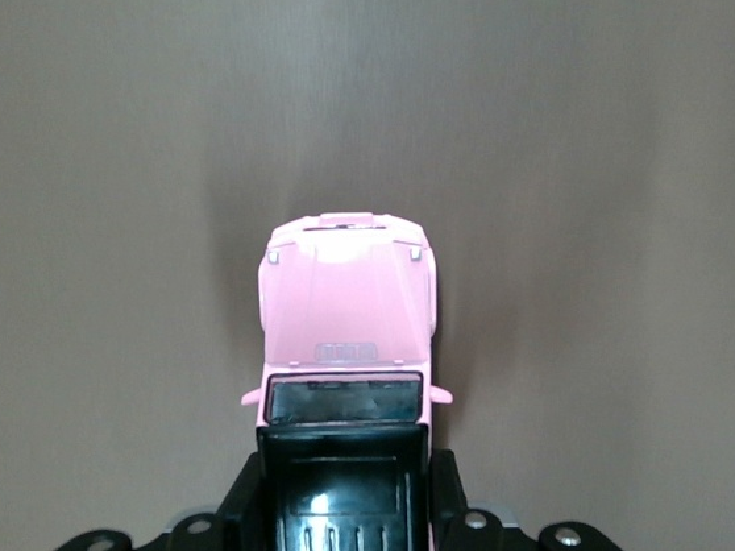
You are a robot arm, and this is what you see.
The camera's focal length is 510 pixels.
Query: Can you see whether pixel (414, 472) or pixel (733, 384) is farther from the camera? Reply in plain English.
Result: Pixel (733, 384) is further.
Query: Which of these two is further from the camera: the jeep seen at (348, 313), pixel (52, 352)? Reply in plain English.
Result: pixel (52, 352)
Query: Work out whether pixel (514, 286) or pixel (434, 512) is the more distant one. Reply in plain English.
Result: Pixel (514, 286) is more distant.
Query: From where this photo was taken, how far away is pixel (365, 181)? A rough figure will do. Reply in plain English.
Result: I'd estimate 165 mm.
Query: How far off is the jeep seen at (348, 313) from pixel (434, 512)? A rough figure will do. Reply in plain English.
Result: Estimated: 56 mm.
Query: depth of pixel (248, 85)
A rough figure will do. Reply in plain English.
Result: The depth is 162 mm.
